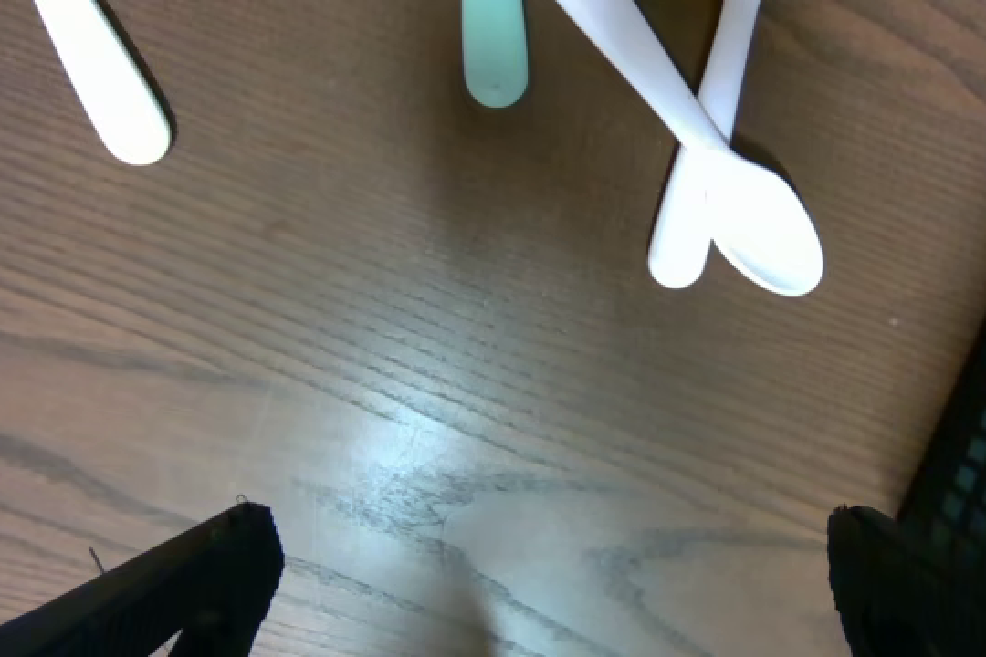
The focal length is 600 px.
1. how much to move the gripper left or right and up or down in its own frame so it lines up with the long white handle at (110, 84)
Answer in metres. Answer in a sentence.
It's 0.15 m to the left and 0.06 m up in the gripper's frame.
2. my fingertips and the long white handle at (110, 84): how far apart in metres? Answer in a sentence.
Measured at the fingertips, my distance to the long white handle at (110, 84) is 0.22 m.
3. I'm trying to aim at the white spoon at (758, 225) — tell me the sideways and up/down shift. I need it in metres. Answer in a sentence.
The horizontal and vertical correction to target the white spoon at (758, 225) is 0.08 m to the right and 0.01 m up.
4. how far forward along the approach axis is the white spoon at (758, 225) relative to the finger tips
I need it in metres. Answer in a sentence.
Along where the gripper points, the separation between its tips and the white spoon at (758, 225) is 0.14 m.
